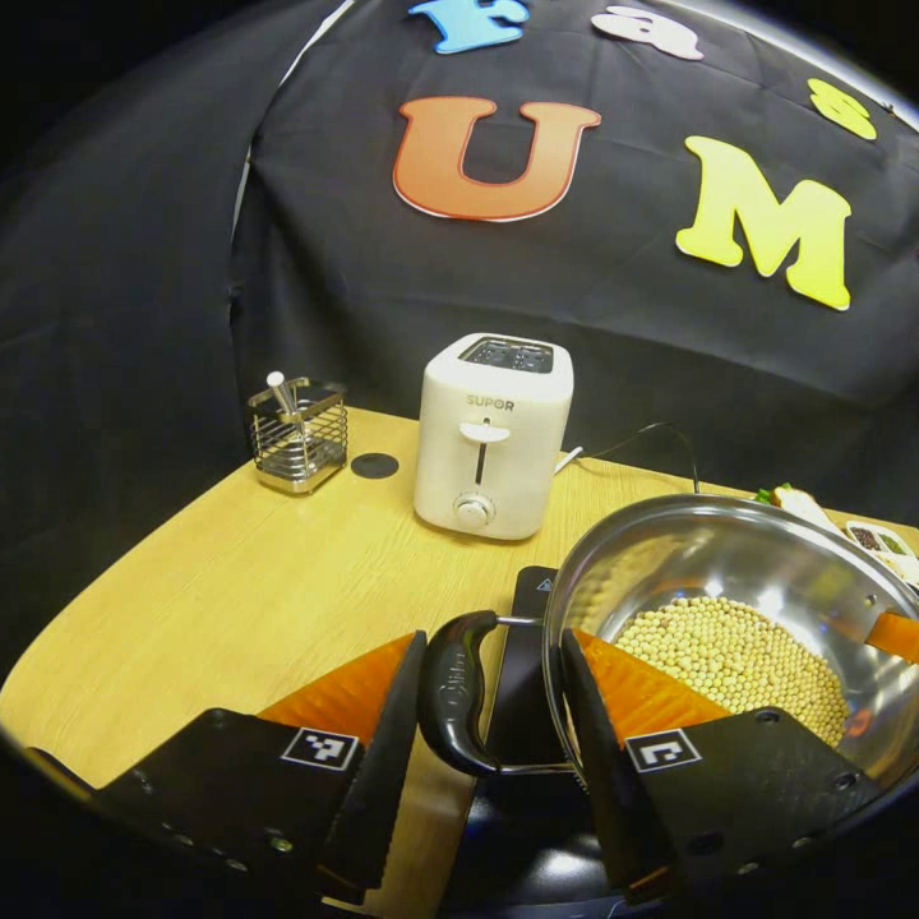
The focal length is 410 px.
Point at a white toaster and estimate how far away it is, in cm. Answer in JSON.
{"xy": [494, 403], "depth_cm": 30.7}
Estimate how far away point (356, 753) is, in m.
0.07
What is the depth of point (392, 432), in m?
0.56
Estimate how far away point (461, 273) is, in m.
0.61
